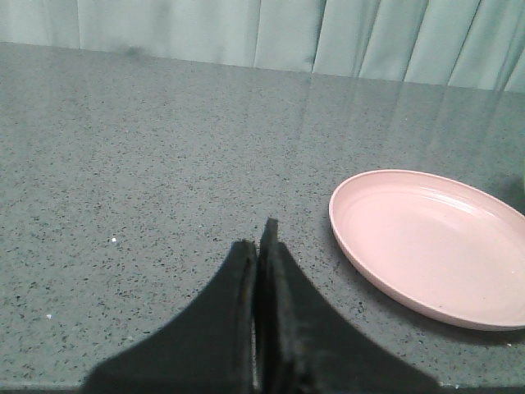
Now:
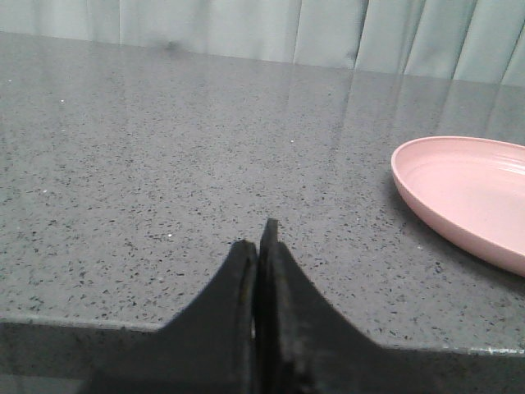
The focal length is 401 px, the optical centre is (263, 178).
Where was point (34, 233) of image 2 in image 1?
[16, 296]
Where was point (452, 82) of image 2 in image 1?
[403, 85]
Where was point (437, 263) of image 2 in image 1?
[360, 302]
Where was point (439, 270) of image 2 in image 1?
[360, 310]
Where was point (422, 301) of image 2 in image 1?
hidden
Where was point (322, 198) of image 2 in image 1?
hidden
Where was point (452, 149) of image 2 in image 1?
[386, 180]
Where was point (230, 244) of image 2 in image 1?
[189, 295]
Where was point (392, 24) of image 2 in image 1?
[347, 29]
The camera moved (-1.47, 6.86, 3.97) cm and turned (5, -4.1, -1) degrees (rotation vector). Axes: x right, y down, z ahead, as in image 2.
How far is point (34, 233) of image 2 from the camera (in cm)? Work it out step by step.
In image 1: (16, 296)
Lens distortion: small
Corrected for the turn = (16, 296) rotated by (-5, 4.1, 1) degrees = (45, 325)
Shift in y = 325 - 233 = 92 px
Pixels from centre = 325 - 178 = 147 px
Depth = (focal length * move down - pixels from centre * move ahead) / shift = (401 * 6.86 - 147 * 3.97) / 92 = (2750.86 - 583.59) / 92 = 2167.27 / 92 = 23.6 cm
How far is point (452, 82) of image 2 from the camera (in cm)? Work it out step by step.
In image 1: (403, 85)
Lens distortion: small
Corrected for the turn = (403, 85) rotated by (-5, 4.1, 1) degrees = (435, 122)
Shift in y = 122 - 82 = 40 px
Pixels from centre = 122 - 178 = -56 px
Depth = (focal length * move down - pixels from centre * move ahead) / shift = (401 * 6.86 - (-56) * 3.97) / 40 = (2750.86 - (-222.32)) / 40 = 2973.18 / 40 = 74.3 cm
